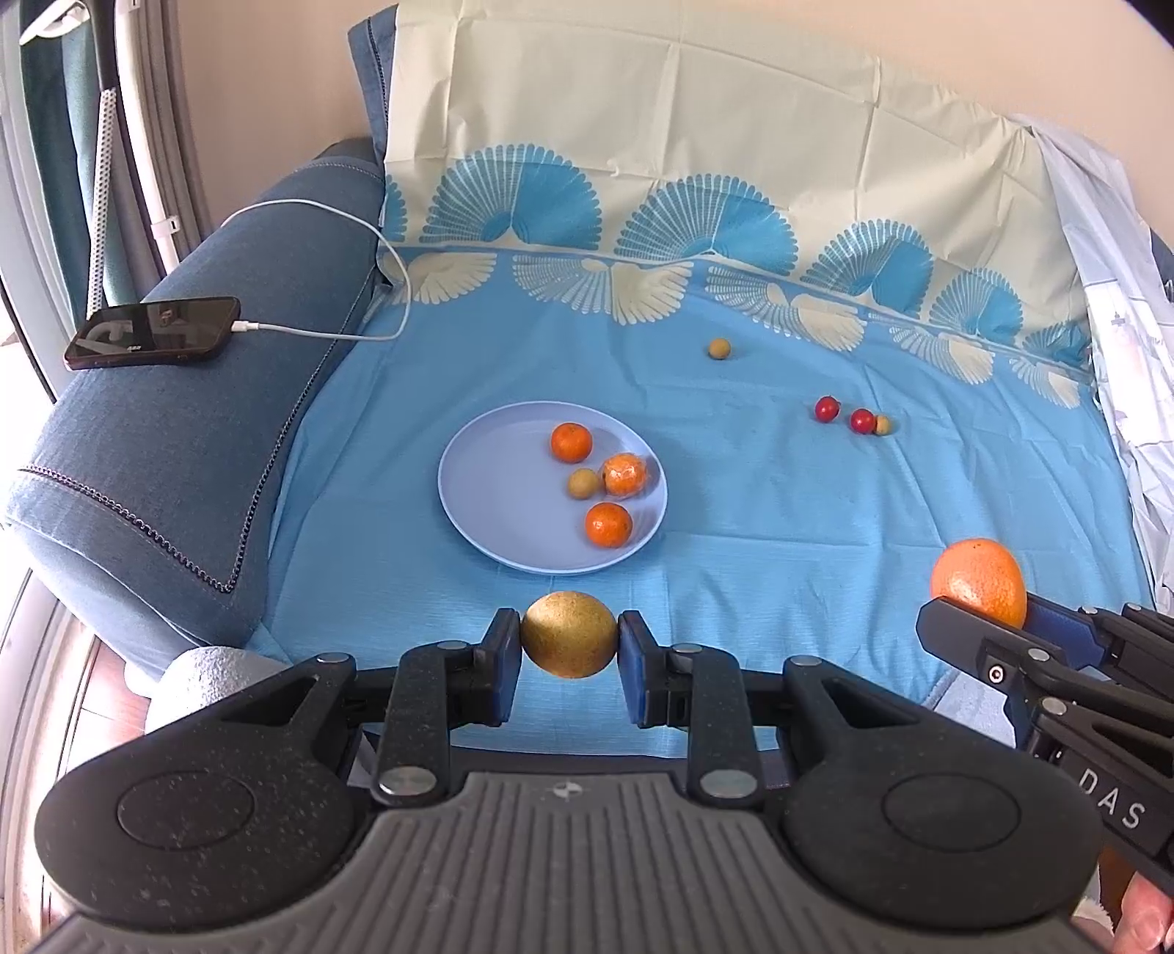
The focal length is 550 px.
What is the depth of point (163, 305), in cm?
35.6
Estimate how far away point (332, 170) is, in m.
0.626
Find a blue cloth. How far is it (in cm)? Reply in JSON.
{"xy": [771, 514], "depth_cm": 49.7}
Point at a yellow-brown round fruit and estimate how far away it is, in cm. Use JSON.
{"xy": [569, 633], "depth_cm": 13.1}
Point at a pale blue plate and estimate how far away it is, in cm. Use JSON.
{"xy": [500, 500], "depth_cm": 47.3}
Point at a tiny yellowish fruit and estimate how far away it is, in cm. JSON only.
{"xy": [883, 424], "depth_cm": 58.6}
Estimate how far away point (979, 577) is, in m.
0.138
